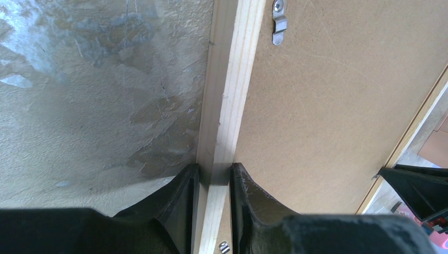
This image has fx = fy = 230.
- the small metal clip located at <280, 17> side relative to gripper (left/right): right
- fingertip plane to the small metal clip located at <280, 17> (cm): 5.0
